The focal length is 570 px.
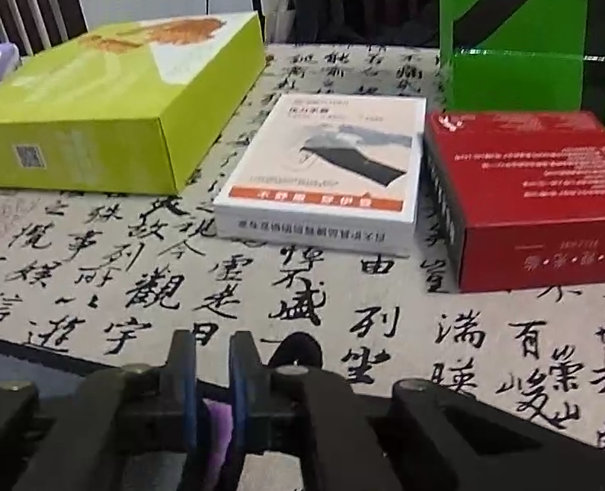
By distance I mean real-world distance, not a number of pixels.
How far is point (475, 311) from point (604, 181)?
0.090 meters

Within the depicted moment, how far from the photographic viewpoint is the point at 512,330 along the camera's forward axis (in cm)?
22.3

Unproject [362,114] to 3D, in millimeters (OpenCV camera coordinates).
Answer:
(37, -79, 337)

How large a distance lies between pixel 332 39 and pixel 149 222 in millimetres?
1029

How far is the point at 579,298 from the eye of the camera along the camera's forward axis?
233 mm

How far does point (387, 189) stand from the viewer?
273 mm

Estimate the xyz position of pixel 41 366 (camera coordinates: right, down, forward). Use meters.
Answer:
(-0.103, 0.050, 0.207)

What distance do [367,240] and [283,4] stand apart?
107.3 centimetres

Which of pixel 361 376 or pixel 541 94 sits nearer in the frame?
pixel 361 376

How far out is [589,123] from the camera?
28.9cm

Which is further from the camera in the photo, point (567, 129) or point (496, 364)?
point (567, 129)

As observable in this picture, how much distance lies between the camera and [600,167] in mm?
253

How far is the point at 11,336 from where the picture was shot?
23.4 centimetres

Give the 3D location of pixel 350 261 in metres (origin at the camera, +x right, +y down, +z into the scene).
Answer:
(0.023, 0.008, 0.266)

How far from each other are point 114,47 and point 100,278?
0.216 metres

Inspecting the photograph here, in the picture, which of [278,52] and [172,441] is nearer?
[172,441]

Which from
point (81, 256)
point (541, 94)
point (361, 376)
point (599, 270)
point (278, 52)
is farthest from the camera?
point (278, 52)

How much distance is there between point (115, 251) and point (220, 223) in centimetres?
5.8

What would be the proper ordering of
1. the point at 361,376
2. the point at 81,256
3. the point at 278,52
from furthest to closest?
the point at 278,52 → the point at 81,256 → the point at 361,376

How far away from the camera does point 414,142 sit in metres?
0.307

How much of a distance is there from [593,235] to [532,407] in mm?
83

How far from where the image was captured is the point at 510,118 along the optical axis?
0.297 m

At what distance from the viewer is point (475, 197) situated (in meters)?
0.240
